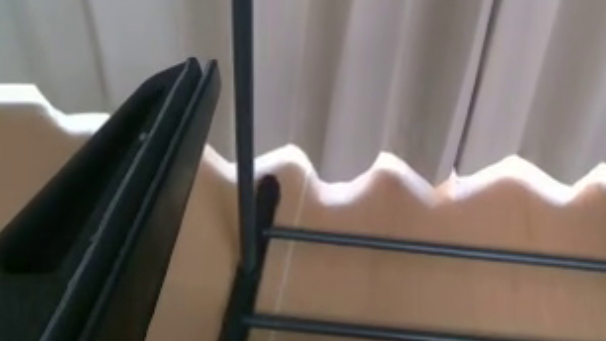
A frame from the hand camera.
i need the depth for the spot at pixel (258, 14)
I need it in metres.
1.036
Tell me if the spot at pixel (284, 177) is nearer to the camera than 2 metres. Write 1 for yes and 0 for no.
1
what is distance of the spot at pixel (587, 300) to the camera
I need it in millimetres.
1041
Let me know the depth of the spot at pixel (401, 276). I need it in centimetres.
108.0
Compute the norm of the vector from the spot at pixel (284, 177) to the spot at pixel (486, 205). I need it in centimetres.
37.7
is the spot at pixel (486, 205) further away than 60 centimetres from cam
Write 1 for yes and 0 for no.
1
